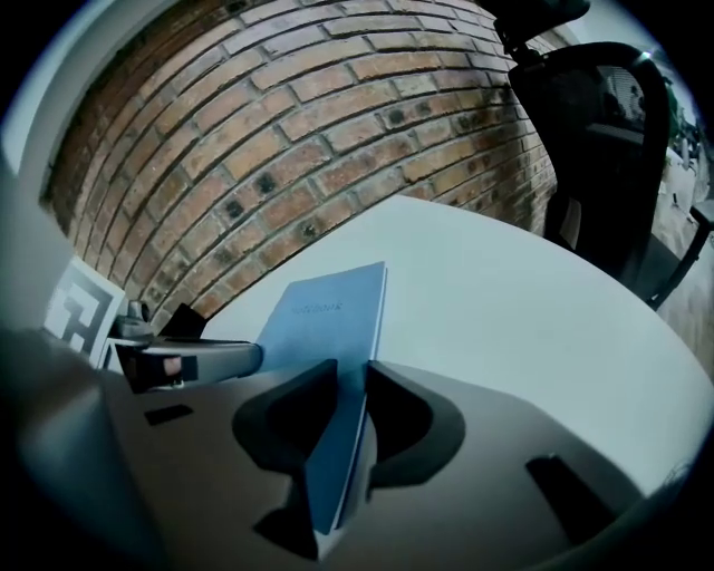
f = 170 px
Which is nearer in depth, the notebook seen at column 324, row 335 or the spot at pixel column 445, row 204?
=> The notebook seen at column 324, row 335.
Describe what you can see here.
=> A fisheye camera looks past a pair of dark gripper fingers at a blue notebook on a white table, with a brick wall behind it and a black chair off to the right.
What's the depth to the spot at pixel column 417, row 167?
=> Roughly 0.324 metres.
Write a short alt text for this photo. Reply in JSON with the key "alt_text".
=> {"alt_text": "Wide-angle view of a gripper at a blue notebook on a white table, with a brick wall and a black chair behind"}
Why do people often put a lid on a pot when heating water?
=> The lid keeps heat in, so the water boils faster and uses less energy.
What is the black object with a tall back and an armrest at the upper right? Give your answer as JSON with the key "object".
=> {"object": "office chair"}
